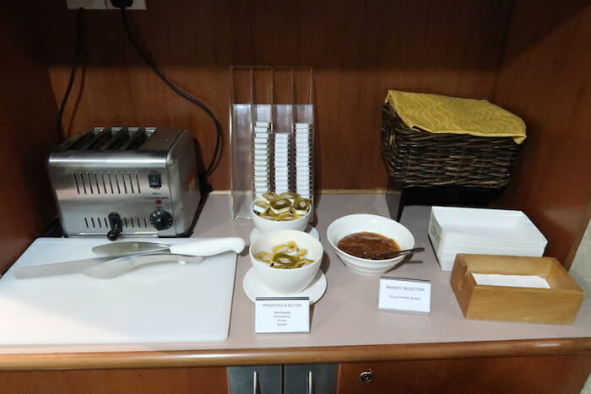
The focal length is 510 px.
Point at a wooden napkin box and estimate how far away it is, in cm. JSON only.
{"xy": [516, 296], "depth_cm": 90.1}
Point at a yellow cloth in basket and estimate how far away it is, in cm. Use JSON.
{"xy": [455, 116], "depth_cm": 111.5}
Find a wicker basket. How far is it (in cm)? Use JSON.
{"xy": [444, 156], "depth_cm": 108.7}
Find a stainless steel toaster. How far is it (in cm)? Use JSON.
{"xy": [127, 181], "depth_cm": 105.4}
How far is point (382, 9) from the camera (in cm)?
117.1
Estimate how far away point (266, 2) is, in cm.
115.3
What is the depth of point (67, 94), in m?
1.209
